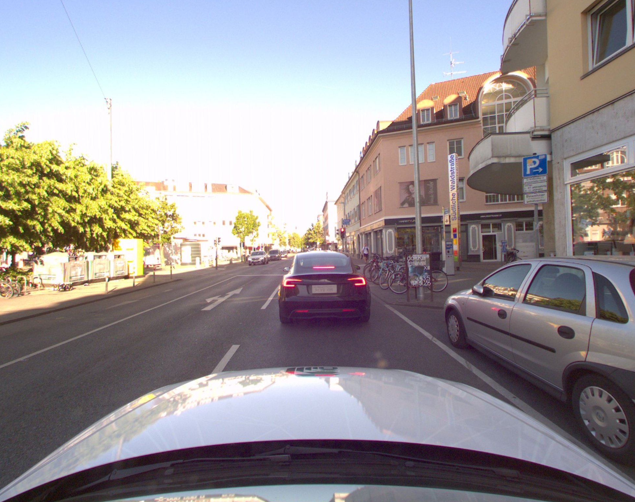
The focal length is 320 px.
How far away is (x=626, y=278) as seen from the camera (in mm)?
2379

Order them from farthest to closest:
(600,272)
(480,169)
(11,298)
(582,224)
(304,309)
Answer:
1. (11,298)
2. (480,169)
3. (582,224)
4. (304,309)
5. (600,272)

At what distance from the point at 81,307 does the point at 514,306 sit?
11.8m

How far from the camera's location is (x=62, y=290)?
13.4m

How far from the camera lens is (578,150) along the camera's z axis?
7.92m

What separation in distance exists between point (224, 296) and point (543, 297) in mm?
9002

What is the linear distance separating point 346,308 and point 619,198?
807 centimetres

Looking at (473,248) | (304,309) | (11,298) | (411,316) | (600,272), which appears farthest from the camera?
(473,248)

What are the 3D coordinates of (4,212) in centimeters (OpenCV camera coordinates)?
(-1278, -155, 1249)

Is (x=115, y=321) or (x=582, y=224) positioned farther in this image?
(x=582, y=224)

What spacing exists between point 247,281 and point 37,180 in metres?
10.3

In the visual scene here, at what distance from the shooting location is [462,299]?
462cm

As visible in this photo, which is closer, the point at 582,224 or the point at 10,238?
the point at 582,224

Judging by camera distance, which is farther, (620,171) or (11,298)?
(11,298)

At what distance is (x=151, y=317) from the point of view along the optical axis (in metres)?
7.52

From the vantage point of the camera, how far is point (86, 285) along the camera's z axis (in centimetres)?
1544

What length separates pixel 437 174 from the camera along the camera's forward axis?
2611 centimetres

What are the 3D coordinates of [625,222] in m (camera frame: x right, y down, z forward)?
(7.01, -0.65, 7.48)

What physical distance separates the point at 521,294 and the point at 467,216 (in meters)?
24.2

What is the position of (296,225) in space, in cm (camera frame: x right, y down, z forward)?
(-436, -516, 6478)

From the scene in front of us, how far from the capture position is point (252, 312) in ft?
25.0

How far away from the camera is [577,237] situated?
330 inches

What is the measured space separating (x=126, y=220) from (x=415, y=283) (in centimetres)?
1821
